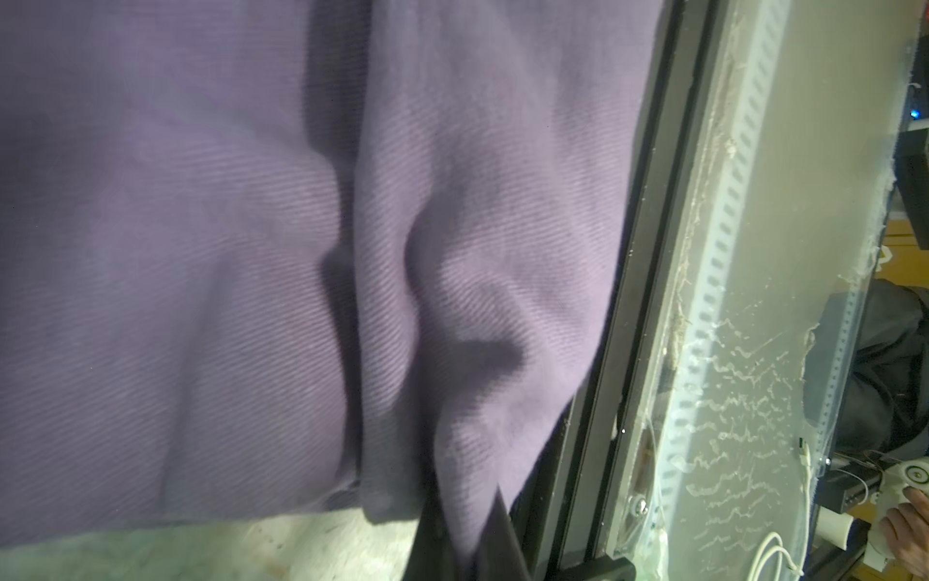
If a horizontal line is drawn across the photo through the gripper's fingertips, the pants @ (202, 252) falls above it.
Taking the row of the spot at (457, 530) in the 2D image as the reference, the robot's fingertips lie above it.
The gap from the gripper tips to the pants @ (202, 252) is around 8.5 centimeters.
